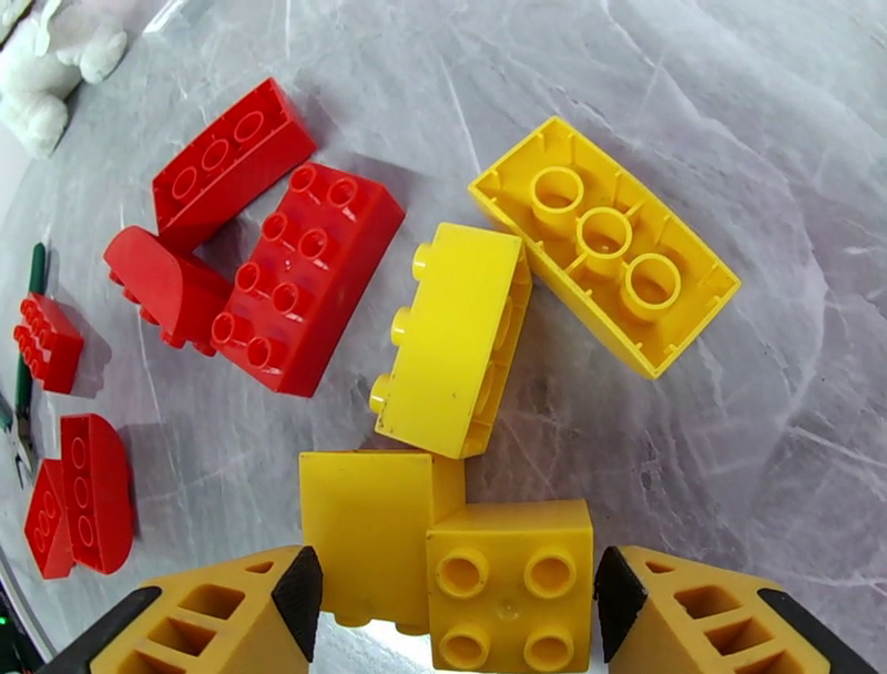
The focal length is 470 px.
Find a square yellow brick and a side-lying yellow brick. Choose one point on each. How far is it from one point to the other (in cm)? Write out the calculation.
Square yellow brick: pixel (510, 599), depth ≈ 7.9 cm
Side-lying yellow brick: pixel (455, 338), depth ≈ 9.6 cm
Offset in the image plane ≈ 5.1 cm
Depth offset = 9.6 − 7.9 = 1.7 cm
Distance = √(offset in the image plane² + depth offset²) = √(5.1² + 1.7²) = 5.4 cm
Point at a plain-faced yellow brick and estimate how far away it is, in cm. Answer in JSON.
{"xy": [373, 520], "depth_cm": 9.2}
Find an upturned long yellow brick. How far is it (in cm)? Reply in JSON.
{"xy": [604, 244], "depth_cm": 10.7}
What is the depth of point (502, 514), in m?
0.10
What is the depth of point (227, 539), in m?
0.14
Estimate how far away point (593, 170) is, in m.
0.11
